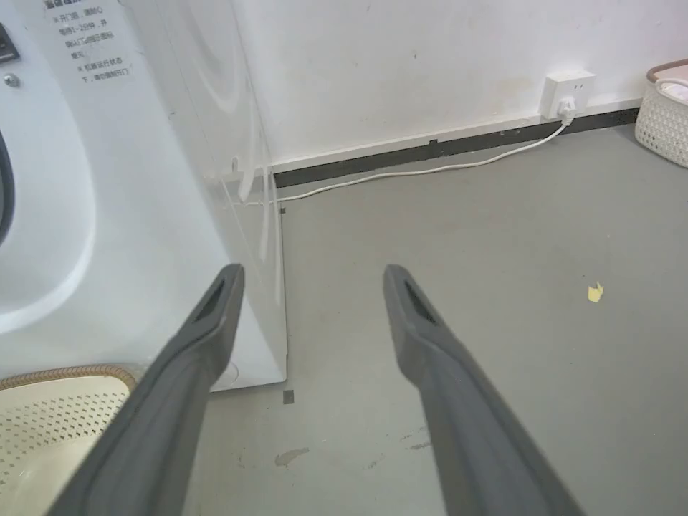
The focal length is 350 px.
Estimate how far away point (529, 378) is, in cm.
47.8
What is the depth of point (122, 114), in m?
0.23
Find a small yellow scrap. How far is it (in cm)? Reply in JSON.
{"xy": [594, 294], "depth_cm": 54.6}
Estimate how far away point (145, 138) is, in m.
0.24
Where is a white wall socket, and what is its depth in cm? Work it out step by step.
Position in the image: (568, 83)
Opposite edges: (542, 97), (591, 92)
Apparent span = √((591 - 542)² + (97 - 92)²) = 49 px
Physical span ≈ 10.2 cm
Depth = focal length × physical span / apparent span = 350 × 10.2 / 49 = 72.9 cm
